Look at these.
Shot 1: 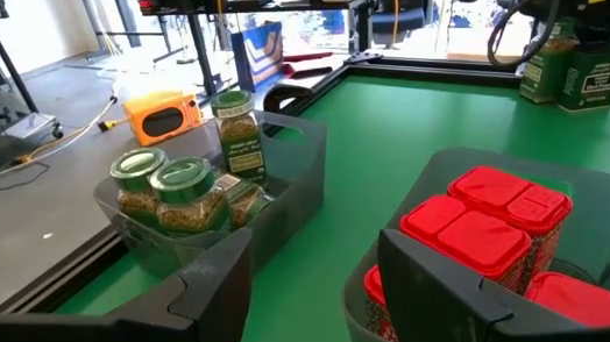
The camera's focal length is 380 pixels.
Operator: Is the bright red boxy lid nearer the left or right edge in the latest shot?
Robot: Right.
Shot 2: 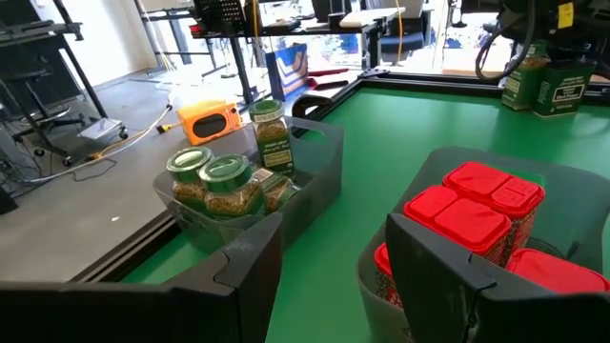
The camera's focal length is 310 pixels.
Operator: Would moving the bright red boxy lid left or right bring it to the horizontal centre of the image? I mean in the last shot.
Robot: Left.
